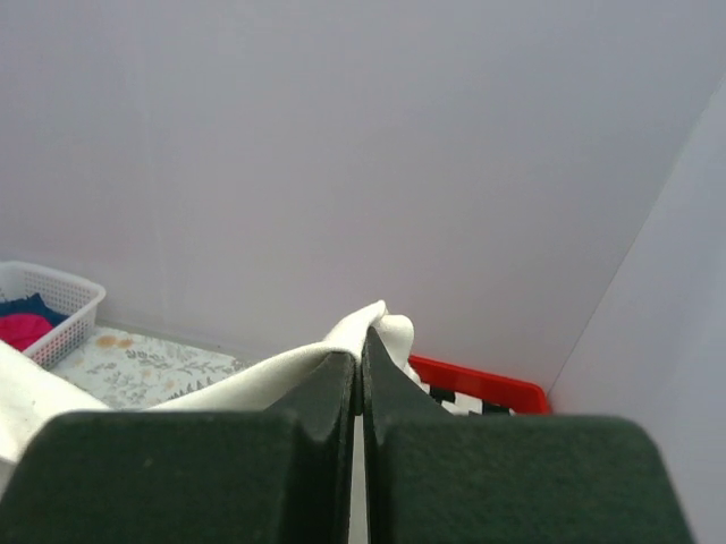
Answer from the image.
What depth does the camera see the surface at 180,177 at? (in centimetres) 78.8 cm
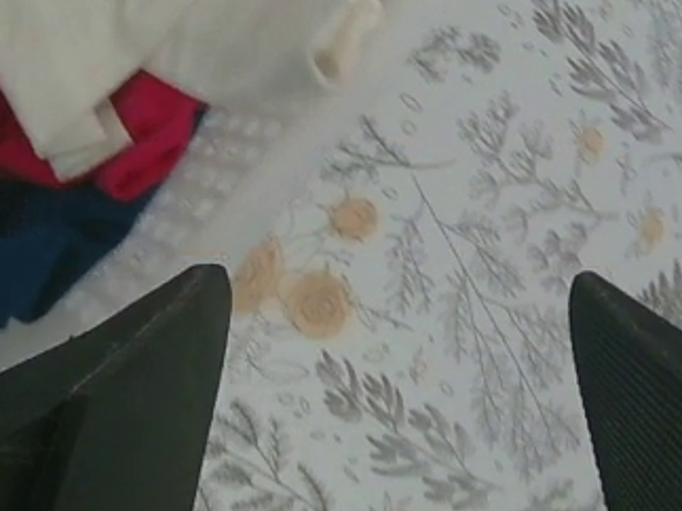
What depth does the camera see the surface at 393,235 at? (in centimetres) 36.2 cm
